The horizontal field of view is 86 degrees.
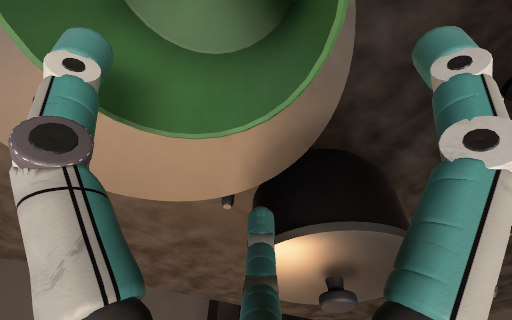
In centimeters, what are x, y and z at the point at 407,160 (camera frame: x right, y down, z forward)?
(17.6, 0.1, 31.9)

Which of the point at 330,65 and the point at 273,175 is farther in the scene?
the point at 273,175

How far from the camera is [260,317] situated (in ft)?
0.320

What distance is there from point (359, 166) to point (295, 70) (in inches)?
7.41

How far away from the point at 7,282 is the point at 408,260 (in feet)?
5.479

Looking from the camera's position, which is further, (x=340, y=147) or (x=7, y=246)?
(x=7, y=246)

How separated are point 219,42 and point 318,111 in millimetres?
91

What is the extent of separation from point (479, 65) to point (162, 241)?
18.98 inches

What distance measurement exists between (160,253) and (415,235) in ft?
1.695

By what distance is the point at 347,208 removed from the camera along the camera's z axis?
0.236 meters

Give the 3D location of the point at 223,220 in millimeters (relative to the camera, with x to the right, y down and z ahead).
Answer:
(-49, 92, 418)

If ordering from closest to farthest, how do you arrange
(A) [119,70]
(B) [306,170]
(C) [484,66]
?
(C) [484,66]
(A) [119,70]
(B) [306,170]

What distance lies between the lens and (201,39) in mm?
174

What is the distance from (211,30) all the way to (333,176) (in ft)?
0.549

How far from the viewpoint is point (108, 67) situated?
0.091 m

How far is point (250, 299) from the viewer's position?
0.109 meters

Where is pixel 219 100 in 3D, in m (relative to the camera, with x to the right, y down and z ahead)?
(-0.019, -0.030, 0.140)

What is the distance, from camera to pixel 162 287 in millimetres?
623

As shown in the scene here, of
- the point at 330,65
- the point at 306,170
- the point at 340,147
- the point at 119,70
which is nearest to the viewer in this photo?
the point at 119,70

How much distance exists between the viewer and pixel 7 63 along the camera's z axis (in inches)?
7.54

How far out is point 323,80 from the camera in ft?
0.645

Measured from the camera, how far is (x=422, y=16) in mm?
208

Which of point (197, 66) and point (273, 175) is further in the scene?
point (273, 175)
